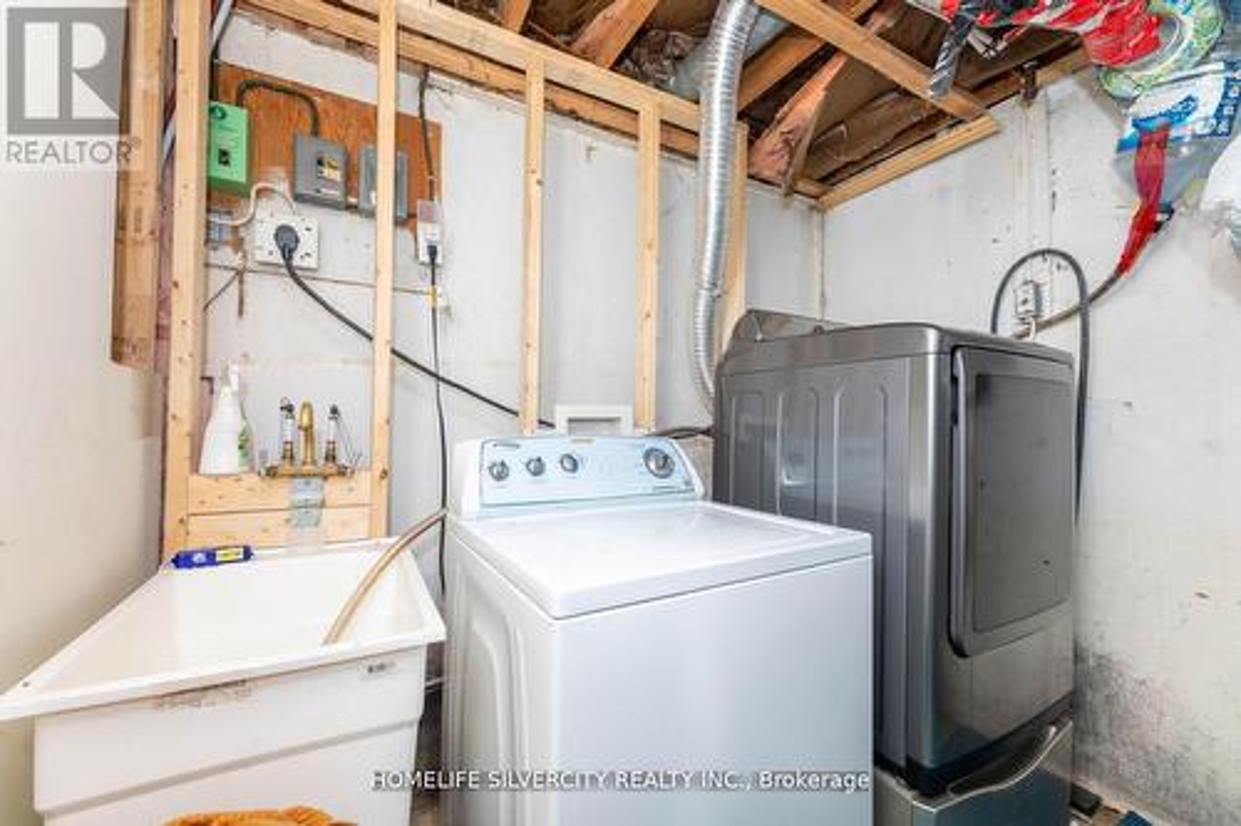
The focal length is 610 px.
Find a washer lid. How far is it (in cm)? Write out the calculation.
Pixel: (649, 551)
Edge pixels: (475, 551), (867, 541)
Size in pixels = sqrt((867 - 475)**2 + (551 - 541)**2) = 392 px
Real size ~ 60.4 cm
Depth = focal length * real size / size in pixels = 610 * 60.4 / 392 = 94.0 cm
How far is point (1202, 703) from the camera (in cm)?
137.4
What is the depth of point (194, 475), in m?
1.290
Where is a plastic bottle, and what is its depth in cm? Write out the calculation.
Pixel: (227, 432)
Edge pixels: (224, 475), (232, 365)
Size in pixels = sqrt((232 - 224)**2 + (475 - 365)**2) = 110 px
Real size ~ 23.9 cm
Depth = focal length * real size / size in pixels = 610 * 23.9 / 110 = 132.5 cm
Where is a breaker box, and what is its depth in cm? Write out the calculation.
Pixel: (229, 150)
Edge pixels: (224, 105), (232, 194)
Size in pixels = sqrt((232 - 224)**2 + (194 - 105)**2) = 89 px
Real size ~ 20.7 cm
Depth = focal length * real size / size in pixels = 610 * 20.7 / 89 = 141.9 cm
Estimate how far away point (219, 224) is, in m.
1.427
